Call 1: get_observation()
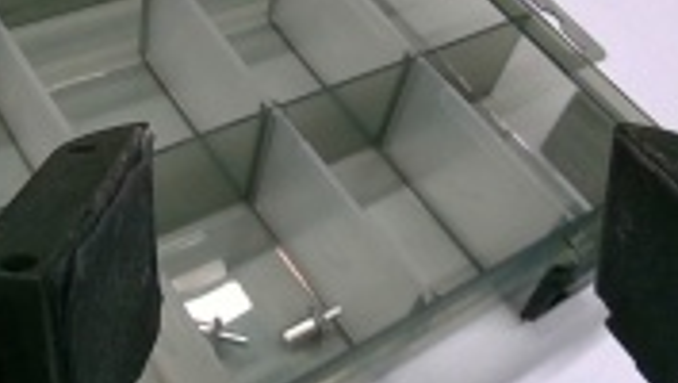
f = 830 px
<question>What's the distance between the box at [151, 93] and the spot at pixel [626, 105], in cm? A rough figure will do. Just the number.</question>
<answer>14</answer>
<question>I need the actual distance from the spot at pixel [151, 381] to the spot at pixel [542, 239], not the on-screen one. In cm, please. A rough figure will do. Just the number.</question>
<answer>10</answer>
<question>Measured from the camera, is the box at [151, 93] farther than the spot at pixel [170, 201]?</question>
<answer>Yep.</answer>
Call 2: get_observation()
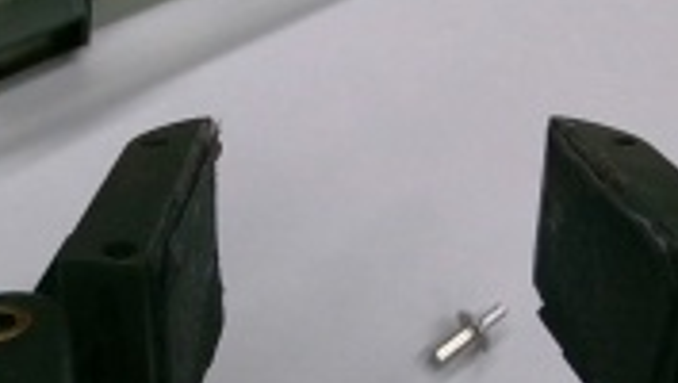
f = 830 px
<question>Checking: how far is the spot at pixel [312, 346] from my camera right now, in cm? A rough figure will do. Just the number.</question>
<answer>16</answer>
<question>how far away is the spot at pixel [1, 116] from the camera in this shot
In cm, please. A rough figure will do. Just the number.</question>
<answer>17</answer>
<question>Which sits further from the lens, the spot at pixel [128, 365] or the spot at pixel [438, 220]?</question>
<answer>spot at pixel [438, 220]</answer>
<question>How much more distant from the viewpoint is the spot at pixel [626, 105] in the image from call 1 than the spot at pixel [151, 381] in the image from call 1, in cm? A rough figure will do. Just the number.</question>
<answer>4</answer>
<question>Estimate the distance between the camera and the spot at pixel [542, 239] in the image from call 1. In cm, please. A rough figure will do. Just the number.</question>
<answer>20</answer>
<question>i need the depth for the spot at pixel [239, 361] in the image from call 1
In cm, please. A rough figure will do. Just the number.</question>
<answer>21</answer>
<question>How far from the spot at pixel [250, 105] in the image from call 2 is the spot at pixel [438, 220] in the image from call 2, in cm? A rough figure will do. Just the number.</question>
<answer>5</answer>
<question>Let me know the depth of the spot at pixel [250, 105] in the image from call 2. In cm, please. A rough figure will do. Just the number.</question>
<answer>19</answer>
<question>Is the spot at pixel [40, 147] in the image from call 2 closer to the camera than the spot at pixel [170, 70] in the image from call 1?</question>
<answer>Yep.</answer>
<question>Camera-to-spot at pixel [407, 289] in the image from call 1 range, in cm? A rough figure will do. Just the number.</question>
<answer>19</answer>
